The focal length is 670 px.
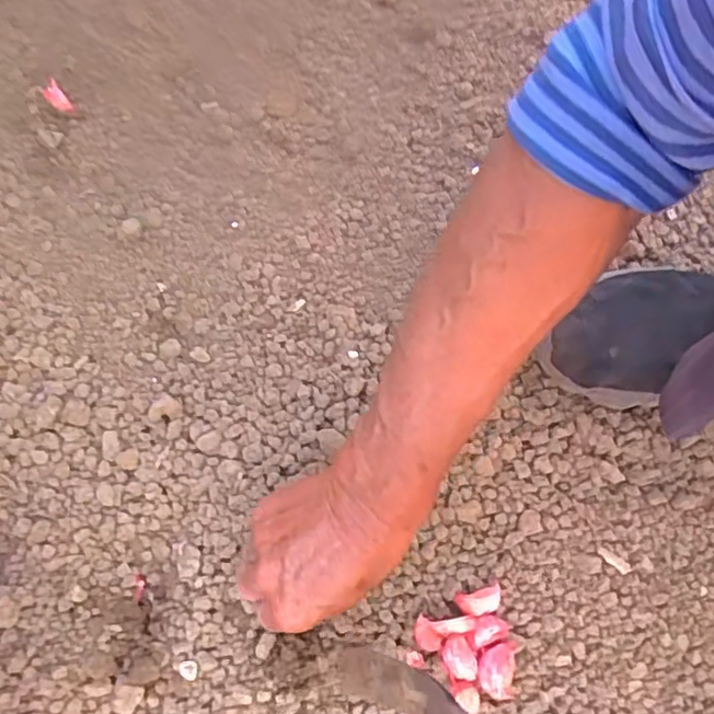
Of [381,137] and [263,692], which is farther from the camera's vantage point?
[381,137]

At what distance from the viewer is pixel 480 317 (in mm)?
322

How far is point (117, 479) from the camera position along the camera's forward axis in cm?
48.6

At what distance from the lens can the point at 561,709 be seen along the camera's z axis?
0.454 m

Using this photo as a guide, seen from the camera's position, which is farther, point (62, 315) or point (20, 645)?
point (62, 315)

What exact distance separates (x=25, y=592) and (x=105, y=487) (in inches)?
3.35

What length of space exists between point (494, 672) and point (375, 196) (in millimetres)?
378

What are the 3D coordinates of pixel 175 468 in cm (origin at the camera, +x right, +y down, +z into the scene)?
(-13.3, 8.2, 49.0)

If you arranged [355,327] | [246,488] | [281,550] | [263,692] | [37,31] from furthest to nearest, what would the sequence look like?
[37,31] → [355,327] → [246,488] → [263,692] → [281,550]

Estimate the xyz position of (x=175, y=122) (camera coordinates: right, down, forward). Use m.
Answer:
(-0.159, -0.206, 0.586)

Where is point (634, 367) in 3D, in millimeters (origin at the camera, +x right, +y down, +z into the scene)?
(198, 7, 476)

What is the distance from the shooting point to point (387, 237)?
564 mm

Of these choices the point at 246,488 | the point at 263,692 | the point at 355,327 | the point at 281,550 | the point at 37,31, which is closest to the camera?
the point at 281,550

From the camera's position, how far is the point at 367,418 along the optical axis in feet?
1.240

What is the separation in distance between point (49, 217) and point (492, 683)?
0.494m

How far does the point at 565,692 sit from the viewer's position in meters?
0.457

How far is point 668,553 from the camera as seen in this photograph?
49.1 centimetres

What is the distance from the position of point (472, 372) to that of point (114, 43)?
19.14 inches

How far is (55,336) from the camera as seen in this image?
52.0cm

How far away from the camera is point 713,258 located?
57.0cm

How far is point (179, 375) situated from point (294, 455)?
0.111 meters

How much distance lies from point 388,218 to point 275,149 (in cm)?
11.8

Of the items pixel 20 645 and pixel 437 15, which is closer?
pixel 20 645
